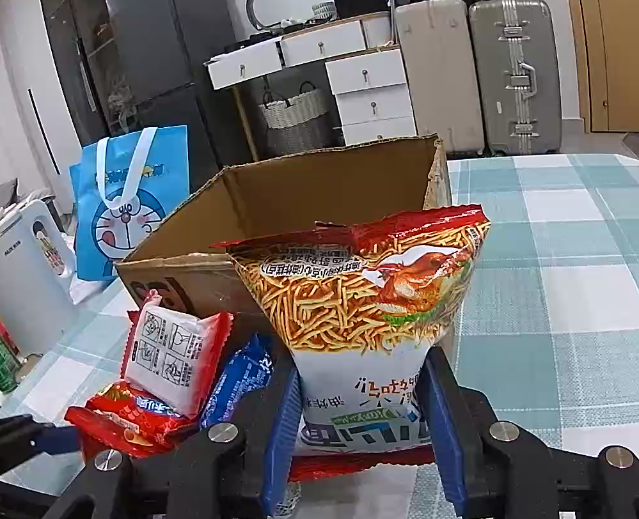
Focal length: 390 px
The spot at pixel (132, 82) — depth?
Its depth is about 220.0 centimeters.

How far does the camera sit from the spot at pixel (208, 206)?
Maybe 34.7 centimeters.

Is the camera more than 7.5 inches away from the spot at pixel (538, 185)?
Yes.

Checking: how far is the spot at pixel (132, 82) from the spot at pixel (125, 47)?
roughly 24.8 centimeters

